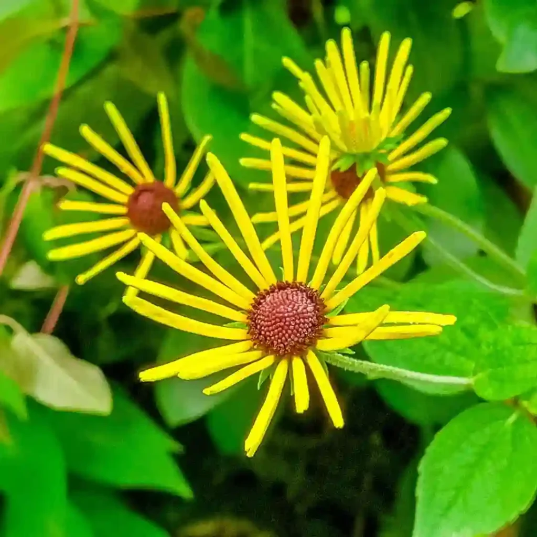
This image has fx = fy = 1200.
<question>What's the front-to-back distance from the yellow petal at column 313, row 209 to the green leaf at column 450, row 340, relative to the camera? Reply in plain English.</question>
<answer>Around 5.2 cm, I think.</answer>
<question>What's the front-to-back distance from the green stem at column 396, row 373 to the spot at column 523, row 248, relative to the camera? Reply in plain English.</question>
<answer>Around 5.7 cm, I think.</answer>
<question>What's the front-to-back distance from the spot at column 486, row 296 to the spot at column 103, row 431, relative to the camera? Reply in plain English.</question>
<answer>Around 4.1 cm, I think.</answer>
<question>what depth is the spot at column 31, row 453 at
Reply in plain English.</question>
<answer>It's roughly 29.3 cm from the lens.</answer>
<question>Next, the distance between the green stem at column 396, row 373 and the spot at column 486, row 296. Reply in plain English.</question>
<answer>Just about 5.4 cm.</answer>
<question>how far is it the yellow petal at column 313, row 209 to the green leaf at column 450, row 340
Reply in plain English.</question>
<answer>6.7 cm</answer>
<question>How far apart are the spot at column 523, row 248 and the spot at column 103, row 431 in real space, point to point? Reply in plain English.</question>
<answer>roughly 11.7 cm</answer>
